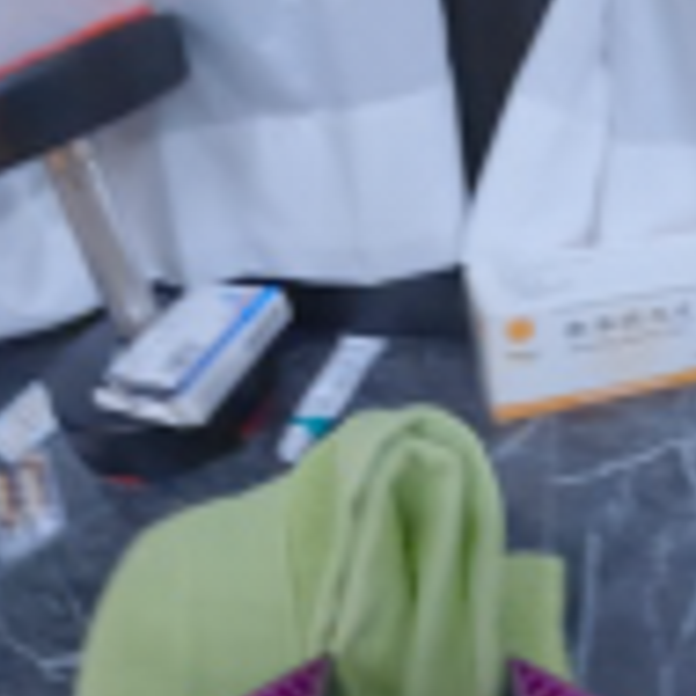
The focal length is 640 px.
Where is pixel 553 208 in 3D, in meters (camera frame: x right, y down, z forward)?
(0.118, -0.084, 0.359)

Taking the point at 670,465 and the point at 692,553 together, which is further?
the point at 670,465

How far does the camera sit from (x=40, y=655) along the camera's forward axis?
0.30 m

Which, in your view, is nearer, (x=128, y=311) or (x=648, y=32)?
(x=648, y=32)

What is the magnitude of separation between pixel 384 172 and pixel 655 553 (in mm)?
248

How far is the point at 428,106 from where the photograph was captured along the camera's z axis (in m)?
0.33

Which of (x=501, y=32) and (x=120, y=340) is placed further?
(x=120, y=340)

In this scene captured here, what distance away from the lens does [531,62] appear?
31.6 cm

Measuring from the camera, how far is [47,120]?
0.867 feet

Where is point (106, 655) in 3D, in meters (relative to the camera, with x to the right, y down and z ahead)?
(-0.103, 0.121, 0.227)

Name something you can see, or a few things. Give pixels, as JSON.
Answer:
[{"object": "green towel", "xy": [384, 670]}]

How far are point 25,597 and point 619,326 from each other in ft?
1.26

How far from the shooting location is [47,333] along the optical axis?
590mm

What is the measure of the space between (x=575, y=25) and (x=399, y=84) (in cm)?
10.2

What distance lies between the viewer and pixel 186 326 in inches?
15.06

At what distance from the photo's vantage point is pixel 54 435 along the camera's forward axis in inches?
17.86

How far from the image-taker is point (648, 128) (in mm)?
332

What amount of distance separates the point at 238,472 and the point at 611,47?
0.33 m
